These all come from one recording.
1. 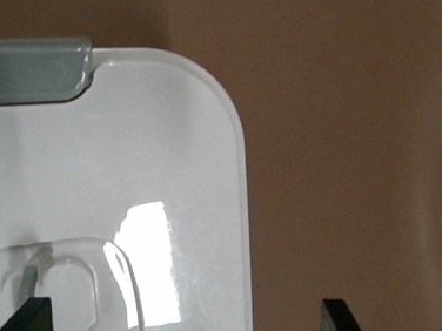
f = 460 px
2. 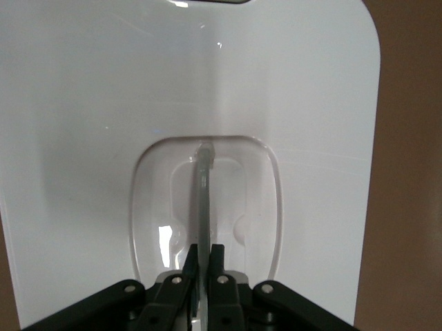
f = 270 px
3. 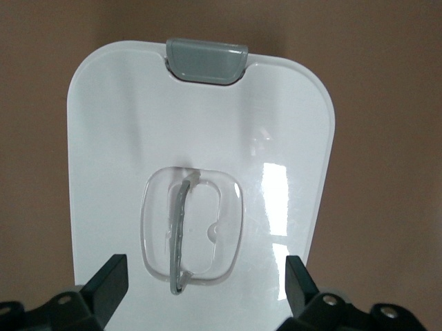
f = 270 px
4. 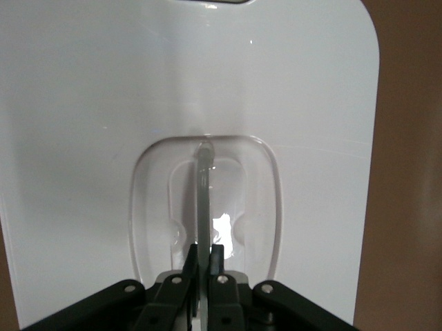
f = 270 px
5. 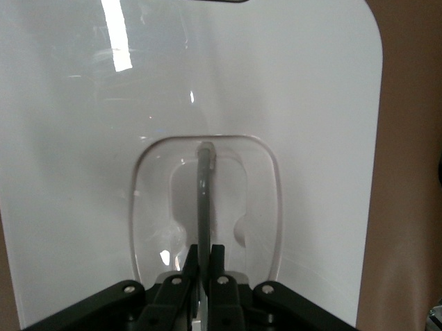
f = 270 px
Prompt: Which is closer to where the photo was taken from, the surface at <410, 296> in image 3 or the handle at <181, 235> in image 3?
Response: the handle at <181, 235> in image 3

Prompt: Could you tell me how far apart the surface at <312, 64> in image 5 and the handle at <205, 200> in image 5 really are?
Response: 227 millimetres

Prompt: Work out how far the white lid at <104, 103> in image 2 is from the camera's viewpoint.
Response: 178 millimetres

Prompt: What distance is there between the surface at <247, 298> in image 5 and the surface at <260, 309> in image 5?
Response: 7 millimetres

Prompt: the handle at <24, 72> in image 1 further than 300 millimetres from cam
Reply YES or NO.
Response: NO

